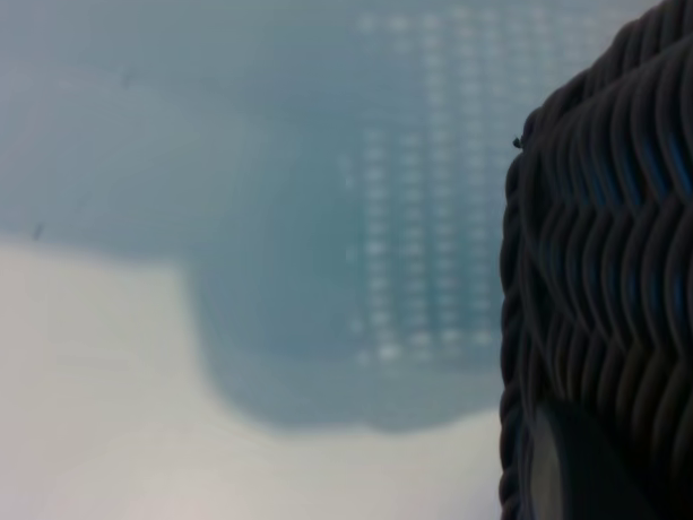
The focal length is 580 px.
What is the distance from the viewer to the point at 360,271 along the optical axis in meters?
0.193

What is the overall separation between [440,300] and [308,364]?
0.052 metres

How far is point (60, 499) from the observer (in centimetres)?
16.8

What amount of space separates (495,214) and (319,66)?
82 millimetres

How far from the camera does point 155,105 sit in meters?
0.163

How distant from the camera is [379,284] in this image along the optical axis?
0.196 metres

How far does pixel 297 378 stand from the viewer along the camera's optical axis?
19.0 centimetres

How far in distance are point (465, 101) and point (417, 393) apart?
0.338 ft

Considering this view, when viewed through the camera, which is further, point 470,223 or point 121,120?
point 470,223

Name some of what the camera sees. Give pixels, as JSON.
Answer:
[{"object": "weave", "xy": [606, 271]}]

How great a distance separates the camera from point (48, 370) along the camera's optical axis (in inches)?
6.40

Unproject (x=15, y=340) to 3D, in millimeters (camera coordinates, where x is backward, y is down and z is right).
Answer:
(-159, 21, -88)

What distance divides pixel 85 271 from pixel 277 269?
0.178 feet

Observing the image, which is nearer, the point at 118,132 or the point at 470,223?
the point at 118,132

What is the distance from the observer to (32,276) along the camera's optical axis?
15.8 centimetres

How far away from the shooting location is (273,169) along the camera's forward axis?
0.178m

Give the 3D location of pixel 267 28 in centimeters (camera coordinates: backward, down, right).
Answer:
(-17.1, -6.8, -2.3)
